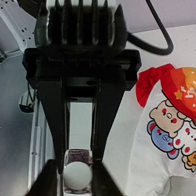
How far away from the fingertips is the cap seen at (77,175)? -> About 0.9 centimetres straight-line.
